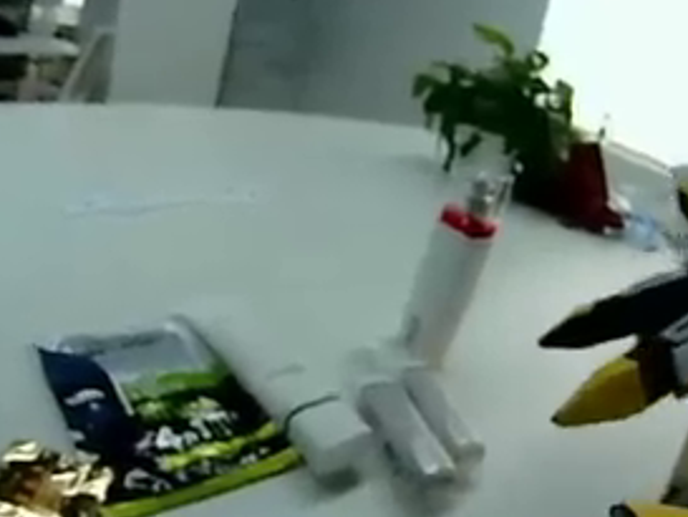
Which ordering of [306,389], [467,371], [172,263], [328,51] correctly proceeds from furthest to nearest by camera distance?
[328,51]
[172,263]
[467,371]
[306,389]

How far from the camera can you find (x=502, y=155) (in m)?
1.076

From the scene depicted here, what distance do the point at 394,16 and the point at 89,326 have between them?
302.1 centimetres

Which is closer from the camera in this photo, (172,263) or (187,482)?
(187,482)

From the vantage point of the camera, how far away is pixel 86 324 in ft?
1.185

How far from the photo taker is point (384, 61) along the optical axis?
9.961 feet

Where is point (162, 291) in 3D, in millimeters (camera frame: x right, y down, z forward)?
(-153, 27, 432)

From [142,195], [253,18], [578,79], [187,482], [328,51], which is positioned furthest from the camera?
[253,18]

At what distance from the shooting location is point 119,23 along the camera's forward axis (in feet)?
8.129

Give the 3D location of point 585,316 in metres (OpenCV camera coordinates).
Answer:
(0.162, 0.037, 0.329)

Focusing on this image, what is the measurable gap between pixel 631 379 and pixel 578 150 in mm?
1007

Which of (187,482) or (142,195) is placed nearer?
(187,482)

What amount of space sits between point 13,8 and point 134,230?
3.299 m

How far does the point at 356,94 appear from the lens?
3201mm

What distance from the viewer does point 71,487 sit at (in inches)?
8.87

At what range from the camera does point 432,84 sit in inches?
44.27

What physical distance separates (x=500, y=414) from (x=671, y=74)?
2411 millimetres

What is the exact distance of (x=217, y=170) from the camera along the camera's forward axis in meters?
0.786

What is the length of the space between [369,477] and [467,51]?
9.121 feet

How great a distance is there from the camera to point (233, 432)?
0.304 metres

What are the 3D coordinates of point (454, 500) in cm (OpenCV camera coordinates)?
(7.1, 14.7, 29.9)

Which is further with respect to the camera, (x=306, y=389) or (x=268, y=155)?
(x=268, y=155)

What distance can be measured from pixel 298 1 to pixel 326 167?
2.911 m
